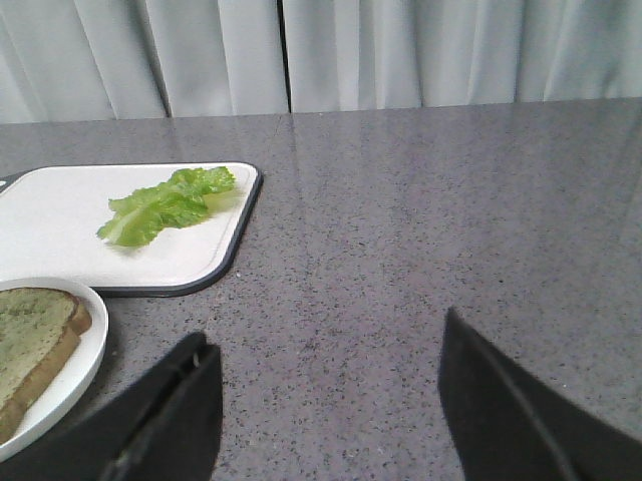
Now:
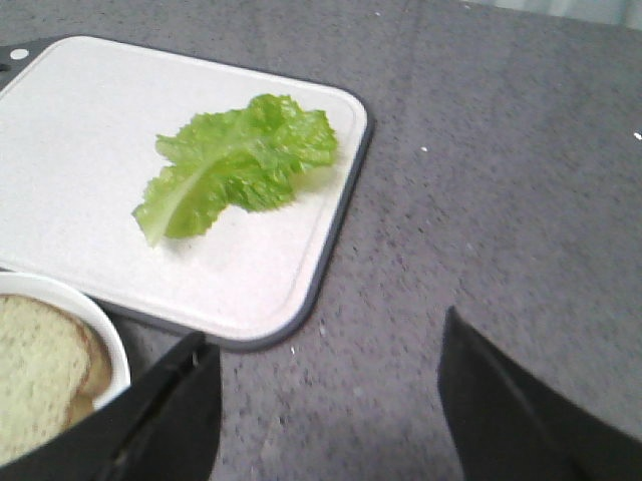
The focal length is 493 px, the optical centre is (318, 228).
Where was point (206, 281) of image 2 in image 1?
[152, 264]
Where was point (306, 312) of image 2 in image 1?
[225, 264]
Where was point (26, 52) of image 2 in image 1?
[4, 182]
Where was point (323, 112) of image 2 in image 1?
[224, 167]
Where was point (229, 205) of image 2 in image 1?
[165, 228]
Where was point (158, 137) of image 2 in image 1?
[110, 200]
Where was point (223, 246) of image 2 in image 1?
[163, 247]
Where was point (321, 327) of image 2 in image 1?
[237, 273]
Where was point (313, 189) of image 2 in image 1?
[223, 210]
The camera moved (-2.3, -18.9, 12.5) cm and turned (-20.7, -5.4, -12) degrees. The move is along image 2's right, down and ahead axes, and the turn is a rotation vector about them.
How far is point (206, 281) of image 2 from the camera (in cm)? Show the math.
Match in image 1: (152, 264)
Lens distortion: small
Corrected for the turn = (152, 264) rotated by (20.7, 5.4, 12) degrees = (210, 52)
Parallax in y = 52 - 281 = -229 px
Pixels from centre = 52 - 228 = -176 px
Depth = (focal length * move down - pixels from centre * move ahead) / parallax = (493 * (-18.9) - (-176) * 12.5) / (-229) = (-9317.7 - (-2200)) / (-229) = -7117.7 / (-229) = 31.1 cm
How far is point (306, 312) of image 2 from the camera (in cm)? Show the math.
Match in image 1: (225, 264)
Lens distortion: small
Corrected for the turn = (225, 264) rotated by (20.7, 5.4, 12) degrees = (283, 67)
Parallax in y = 67 - 312 = -245 px
Pixels from centre = 67 - 228 = -161 px
Depth = (focal length * move down - pixels from centre * move ahead) / parallax = (493 * (-18.9) - (-161) * 12.5) / (-245) = (-9317.7 - (-2012.5)) / (-245) = -7305.2 / (-245) = 29.8 cm
